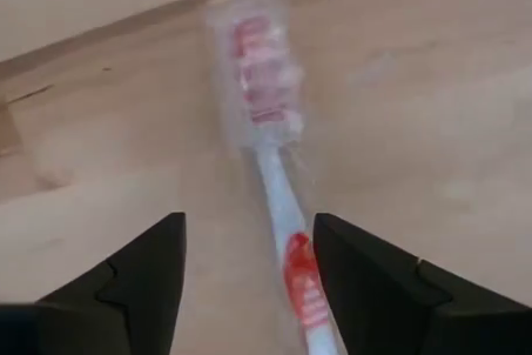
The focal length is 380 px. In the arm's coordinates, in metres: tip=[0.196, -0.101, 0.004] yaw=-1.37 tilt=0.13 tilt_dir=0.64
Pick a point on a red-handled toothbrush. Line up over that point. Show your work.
Red-handled toothbrush: at (280, 200)
Going straight down, the gripper lands at: (251, 208)
Gap right in the image ~ 0.009 m
Gap up in the image ~ 0.004 m
Image right, in the arm's axes = (cos(yaw), sin(yaw)) = (cos(-1.37), sin(-1.37)) = (0.199, -0.980)
Image up, in the arm's axes = (-sin(yaw), cos(yaw)) = (0.980, 0.199)
Move = gap right * image right + gap up * image up = 0.009 * (0.199, -0.980) + 0.004 * (0.980, 0.199) = (0.006, -0.008) m
Target = tip + move = (0.196, -0.101) + (0.006, -0.008) = (0.202, -0.109) m
Distance to move = sqrt(0.006**2 + (-0.008)**2) = 0.010 m
Lined up to begin with (within 0.02 m)? 0.010 < 0.02, so yes
